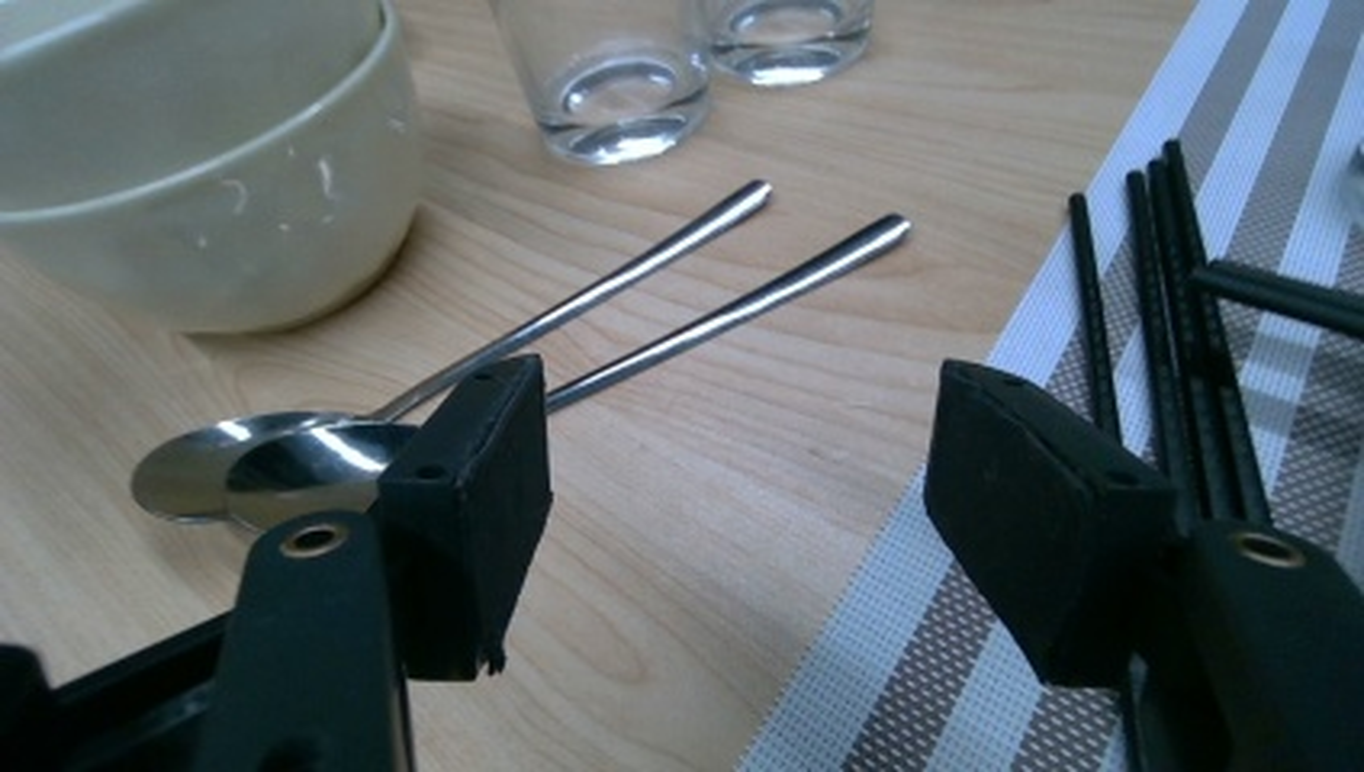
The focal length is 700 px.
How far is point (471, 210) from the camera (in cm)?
23.8
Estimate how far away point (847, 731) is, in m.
0.12
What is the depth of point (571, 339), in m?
0.19
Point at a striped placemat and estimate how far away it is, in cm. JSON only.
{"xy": [912, 696], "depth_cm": 12.5}
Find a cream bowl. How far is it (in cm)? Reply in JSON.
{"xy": [230, 249], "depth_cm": 16.9}
